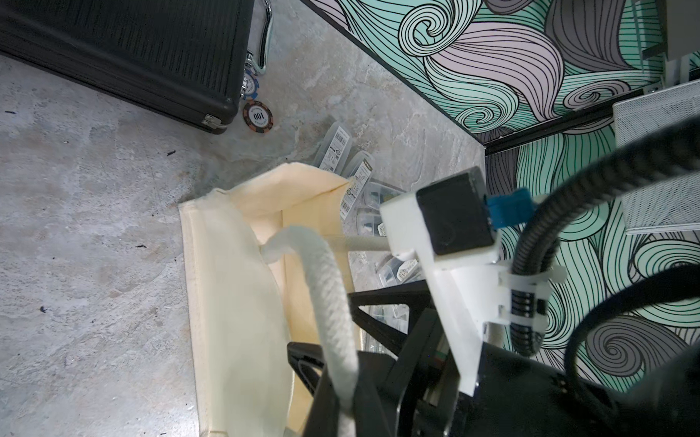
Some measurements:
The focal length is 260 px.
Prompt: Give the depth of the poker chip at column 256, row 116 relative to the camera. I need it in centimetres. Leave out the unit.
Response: 34.9

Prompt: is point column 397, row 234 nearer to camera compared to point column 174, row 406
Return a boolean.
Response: True

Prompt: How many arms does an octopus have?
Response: An octopus has eight arms.

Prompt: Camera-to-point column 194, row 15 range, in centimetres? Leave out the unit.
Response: 25.9

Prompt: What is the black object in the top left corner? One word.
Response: Case

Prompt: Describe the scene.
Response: A robot gripper reaches over a cream fabric bag with a thick rope handle, which sits on a mottled grey surface. Clear plastic containers with labels lie beside the bag, and a black case with a couple of round chips near it is at the top left. On the right, there is a swirling pattern in green, grey and pale pink, along with black cables.

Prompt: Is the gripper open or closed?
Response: The gripper's black fingers look open, with a gap between them.

